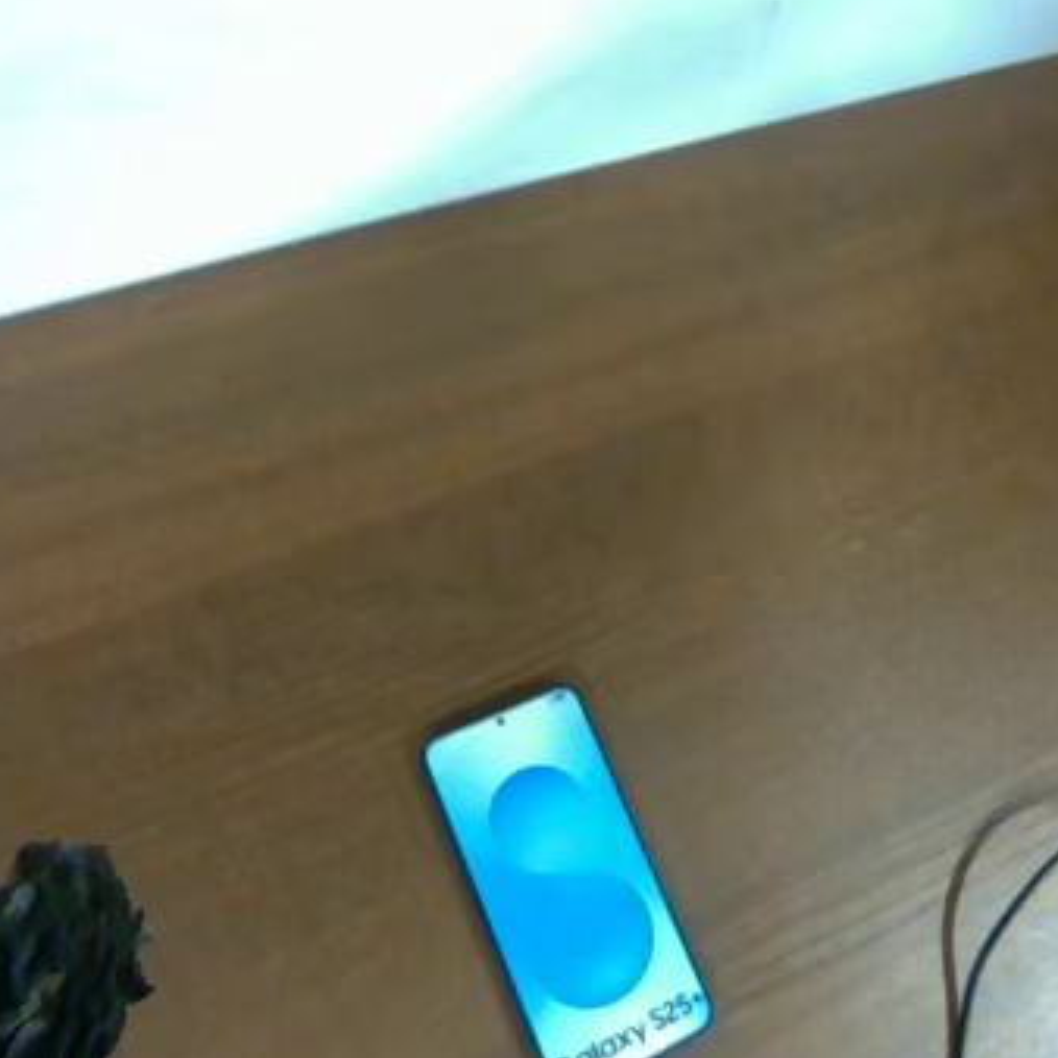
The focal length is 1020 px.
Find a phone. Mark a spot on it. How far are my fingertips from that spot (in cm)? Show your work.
Where the fingertips would meet: at (609, 901), depth: about 9.5 cm
Phone: at (558, 865), depth: about 43.6 cm
Ahead = object depth - fingertip depth = 43.6 - 9.5 = 34.1 cm
Right of the fingertips: about -2.5 cm
Down from the fingertips: about 10.5 cm
Distance = sqrt(ahead^2 + right^2 + down^2) = sqrt(34.1^2 + (-2.5)^2 + 10.5^2) = 35.8 cm
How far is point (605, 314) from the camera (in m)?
0.537
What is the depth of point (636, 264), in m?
0.552
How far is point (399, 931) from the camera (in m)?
0.419
